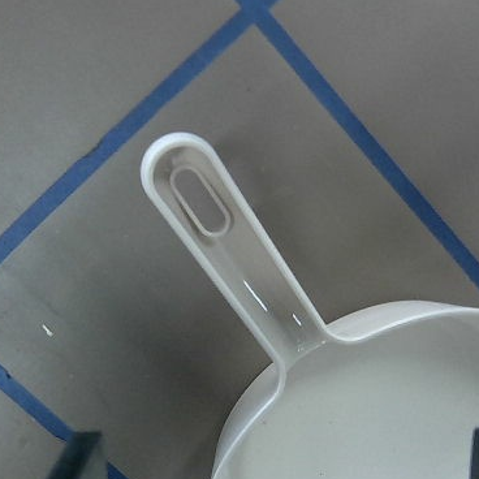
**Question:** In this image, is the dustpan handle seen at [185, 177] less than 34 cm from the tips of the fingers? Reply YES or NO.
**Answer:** YES

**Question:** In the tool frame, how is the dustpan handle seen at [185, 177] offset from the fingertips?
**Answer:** 4.7 cm to the left / 6.1 cm up / 18.5 cm forward

